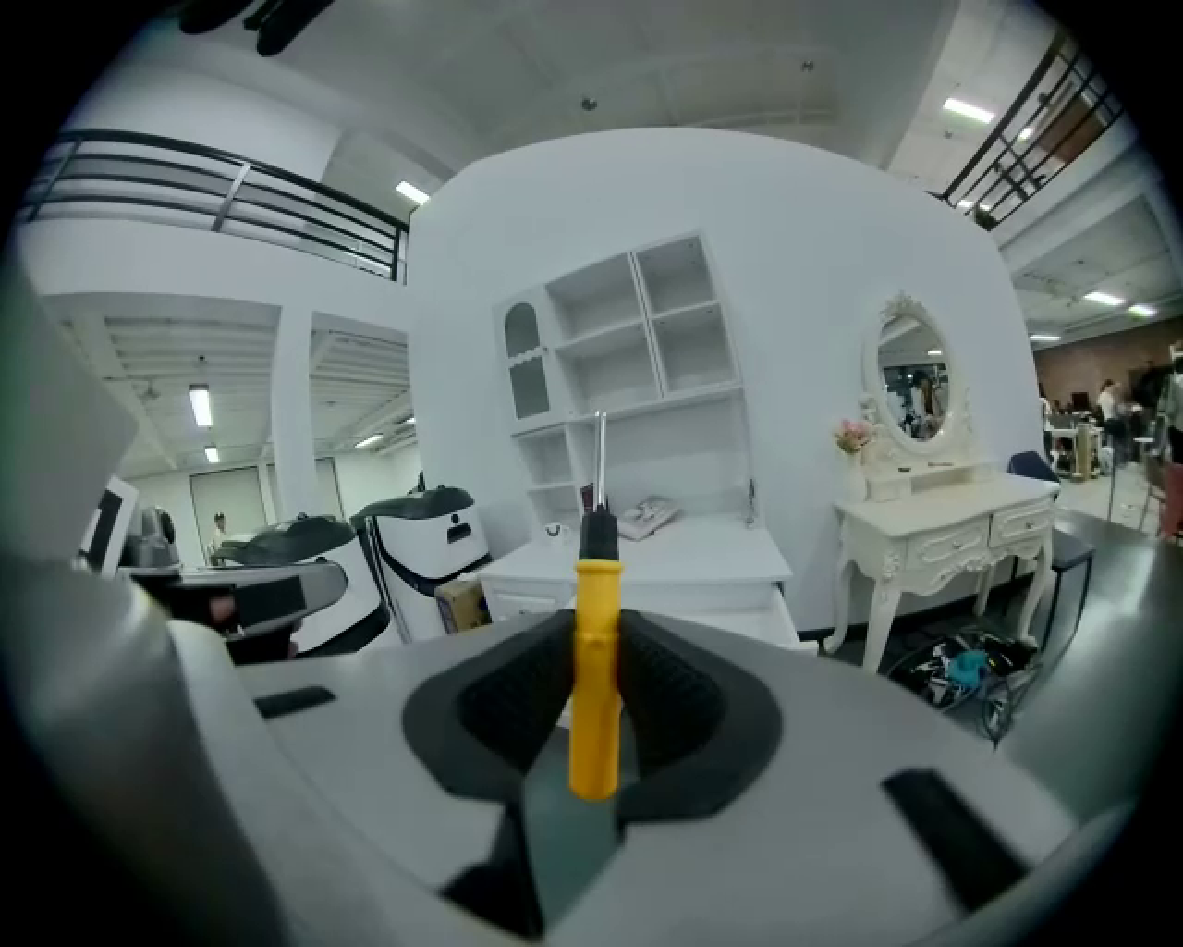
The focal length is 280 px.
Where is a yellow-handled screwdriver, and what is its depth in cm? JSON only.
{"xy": [594, 637], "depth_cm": 10.0}
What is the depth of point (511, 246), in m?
1.421
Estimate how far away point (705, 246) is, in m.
0.861
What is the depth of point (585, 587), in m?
0.106
